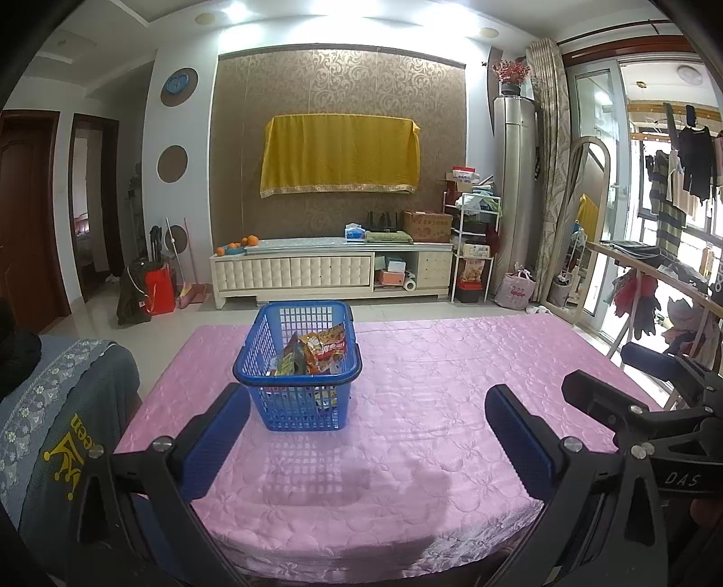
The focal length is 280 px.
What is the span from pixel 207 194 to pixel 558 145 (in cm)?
265.4

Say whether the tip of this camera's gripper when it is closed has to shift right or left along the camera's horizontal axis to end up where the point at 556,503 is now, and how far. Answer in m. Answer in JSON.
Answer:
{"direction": "right", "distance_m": 0.046}

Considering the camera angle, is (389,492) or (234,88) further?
(234,88)

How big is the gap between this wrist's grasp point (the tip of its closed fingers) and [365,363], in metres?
0.453

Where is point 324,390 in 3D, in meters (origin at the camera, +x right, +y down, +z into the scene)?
(-0.053, 0.115, 0.347)

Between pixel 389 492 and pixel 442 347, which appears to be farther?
pixel 442 347

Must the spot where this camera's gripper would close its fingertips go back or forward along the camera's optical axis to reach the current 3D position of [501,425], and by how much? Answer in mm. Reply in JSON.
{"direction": "back", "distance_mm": 45}

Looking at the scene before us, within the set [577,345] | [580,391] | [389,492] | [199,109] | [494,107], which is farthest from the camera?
[494,107]

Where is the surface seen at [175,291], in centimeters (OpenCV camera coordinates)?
(-145.2, -8.5, 175.8)

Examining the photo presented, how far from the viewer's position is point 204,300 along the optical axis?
1881 mm

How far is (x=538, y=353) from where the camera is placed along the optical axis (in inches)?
23.64

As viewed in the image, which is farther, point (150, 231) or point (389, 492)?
point (150, 231)

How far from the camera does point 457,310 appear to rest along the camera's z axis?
185.9 centimetres

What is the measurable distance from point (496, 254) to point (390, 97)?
56.86 inches

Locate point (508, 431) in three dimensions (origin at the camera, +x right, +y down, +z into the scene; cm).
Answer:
(5.0, 4.5, 8.0)

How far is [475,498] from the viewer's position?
276 mm

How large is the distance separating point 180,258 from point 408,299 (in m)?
1.818

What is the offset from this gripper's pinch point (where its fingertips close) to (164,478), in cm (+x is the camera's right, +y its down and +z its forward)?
(-5.3, 1.2, -8.3)

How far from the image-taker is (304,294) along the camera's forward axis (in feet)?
5.996

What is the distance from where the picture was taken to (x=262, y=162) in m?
1.677

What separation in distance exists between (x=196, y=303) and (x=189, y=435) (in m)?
2.126

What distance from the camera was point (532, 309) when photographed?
1828 millimetres

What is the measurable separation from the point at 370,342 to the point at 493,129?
7.197 ft

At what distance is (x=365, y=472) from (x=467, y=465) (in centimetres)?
14.6

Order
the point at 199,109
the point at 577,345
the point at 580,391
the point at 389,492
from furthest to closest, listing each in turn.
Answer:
1. the point at 199,109
2. the point at 577,345
3. the point at 389,492
4. the point at 580,391

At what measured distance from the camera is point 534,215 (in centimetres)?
179.6

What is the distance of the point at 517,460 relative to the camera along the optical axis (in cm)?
7.2
